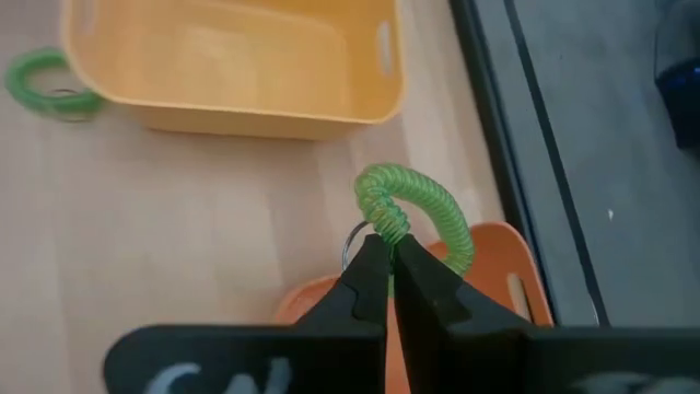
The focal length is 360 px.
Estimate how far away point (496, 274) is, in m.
0.301
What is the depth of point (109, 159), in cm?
24.8
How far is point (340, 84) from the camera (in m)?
0.325
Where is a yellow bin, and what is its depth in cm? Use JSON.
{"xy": [236, 67], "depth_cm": 28.9}
